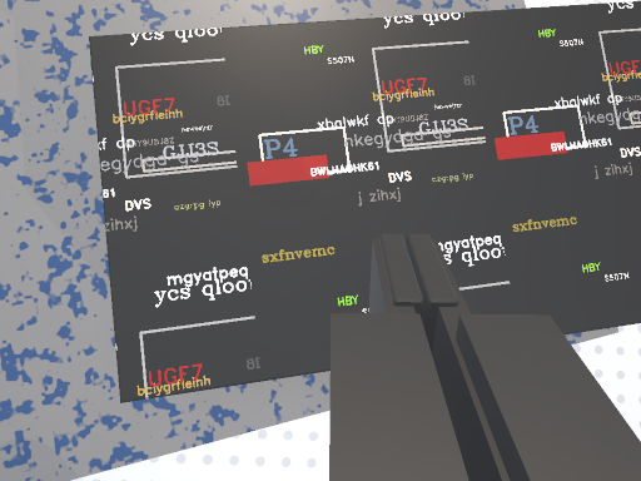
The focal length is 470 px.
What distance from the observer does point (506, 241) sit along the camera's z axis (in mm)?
172

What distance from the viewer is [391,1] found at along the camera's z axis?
0.267 m

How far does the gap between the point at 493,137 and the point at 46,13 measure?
0.235m

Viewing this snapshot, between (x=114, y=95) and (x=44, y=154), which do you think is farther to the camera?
(x=44, y=154)

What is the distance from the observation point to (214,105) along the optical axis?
0.166 metres

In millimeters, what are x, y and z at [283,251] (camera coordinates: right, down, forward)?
(-13, 4, 163)

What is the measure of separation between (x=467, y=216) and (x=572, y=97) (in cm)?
6.5

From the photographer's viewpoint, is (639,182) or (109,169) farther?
(639,182)

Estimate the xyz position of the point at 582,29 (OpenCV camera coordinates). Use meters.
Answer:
(0.104, -0.084, 0.185)

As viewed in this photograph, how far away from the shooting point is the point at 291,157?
16.7 centimetres

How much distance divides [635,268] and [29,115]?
285 mm

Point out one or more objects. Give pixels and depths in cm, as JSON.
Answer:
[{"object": "box", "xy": [351, 157], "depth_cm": 16.9}]

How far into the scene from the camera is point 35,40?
9.59 inches

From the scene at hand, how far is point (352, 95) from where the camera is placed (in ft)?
0.565

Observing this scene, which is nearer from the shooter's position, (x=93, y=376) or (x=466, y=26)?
(x=466, y=26)

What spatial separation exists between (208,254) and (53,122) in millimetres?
143

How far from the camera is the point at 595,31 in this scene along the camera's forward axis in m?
0.186

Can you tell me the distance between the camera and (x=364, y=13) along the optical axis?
0.869ft
